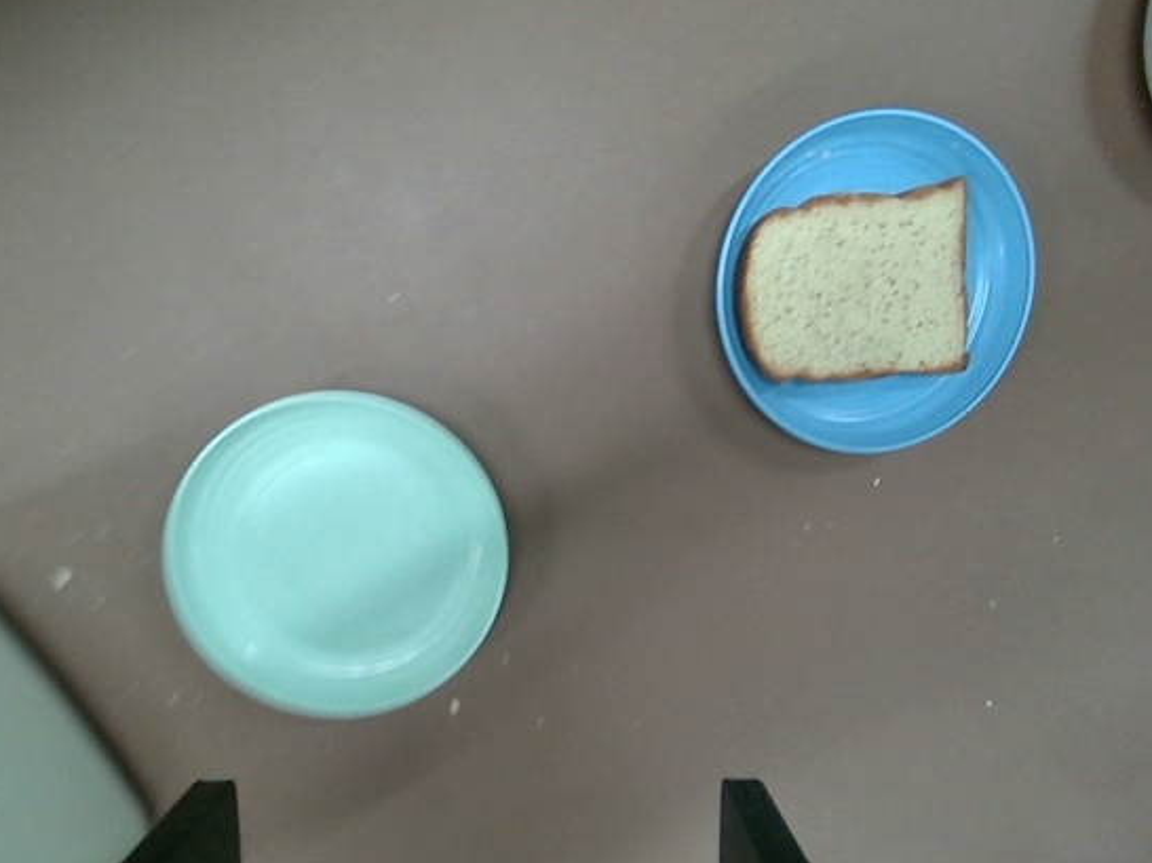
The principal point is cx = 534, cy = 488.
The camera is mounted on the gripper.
Camera-frame coordinates of the slice (x right, y down, z forward), in millimeters? (187, -113, 476)
